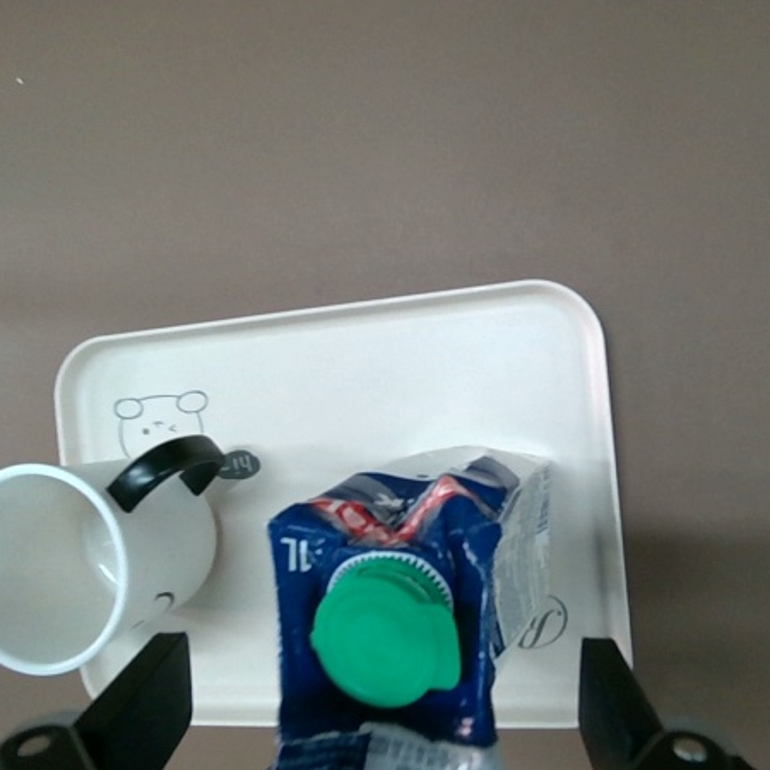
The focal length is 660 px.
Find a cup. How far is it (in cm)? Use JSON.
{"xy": [64, 556], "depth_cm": 35.1}
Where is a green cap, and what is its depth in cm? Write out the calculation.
Location: (384, 637)
Opposite edges: (367, 558), (398, 706)
Span in the image = √((398 - 367)² + (706 - 558)²) = 151 px
True span ≈ 3.3 cm
Depth = focal length × true span / span in the image = 660 × 3.3 / 151 = 14.4 cm
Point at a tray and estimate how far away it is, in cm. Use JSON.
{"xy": [334, 392], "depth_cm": 35.3}
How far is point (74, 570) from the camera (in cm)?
35.4
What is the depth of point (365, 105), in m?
0.35
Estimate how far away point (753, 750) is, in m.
0.32
